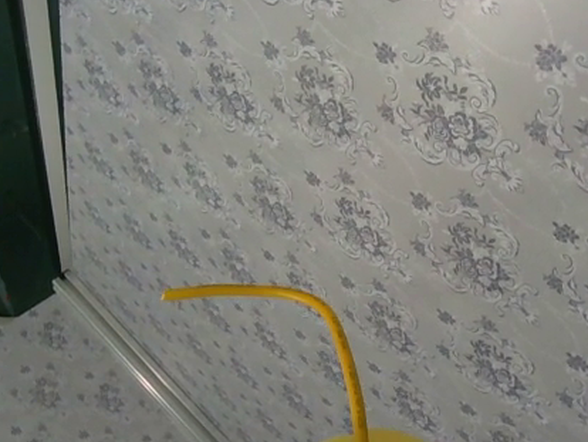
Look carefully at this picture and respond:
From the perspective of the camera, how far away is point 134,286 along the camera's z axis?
0.755 metres

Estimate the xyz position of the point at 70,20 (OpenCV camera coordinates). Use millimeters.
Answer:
(-187, -169, 499)

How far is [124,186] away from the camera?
0.604 metres

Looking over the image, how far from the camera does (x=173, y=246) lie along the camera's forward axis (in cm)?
60.0

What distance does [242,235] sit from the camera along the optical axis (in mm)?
488

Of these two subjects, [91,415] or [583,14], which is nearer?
[583,14]

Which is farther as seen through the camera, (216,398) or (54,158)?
(216,398)

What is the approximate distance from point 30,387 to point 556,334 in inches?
30.69

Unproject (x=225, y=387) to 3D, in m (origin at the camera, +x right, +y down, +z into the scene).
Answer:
(-0.089, 0.217, 0.727)

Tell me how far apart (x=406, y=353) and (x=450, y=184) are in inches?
6.38

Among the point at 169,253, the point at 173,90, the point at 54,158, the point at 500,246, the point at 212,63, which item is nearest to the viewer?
the point at 500,246

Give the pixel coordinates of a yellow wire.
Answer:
(328, 320)

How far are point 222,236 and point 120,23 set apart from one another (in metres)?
0.190

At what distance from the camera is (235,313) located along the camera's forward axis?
584 millimetres

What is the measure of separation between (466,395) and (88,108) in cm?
43.6

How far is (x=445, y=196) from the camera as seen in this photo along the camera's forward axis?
1.004ft

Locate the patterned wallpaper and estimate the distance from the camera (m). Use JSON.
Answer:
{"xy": [540, 121], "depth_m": 0.244}

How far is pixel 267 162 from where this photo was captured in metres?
0.408

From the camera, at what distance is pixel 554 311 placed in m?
0.291
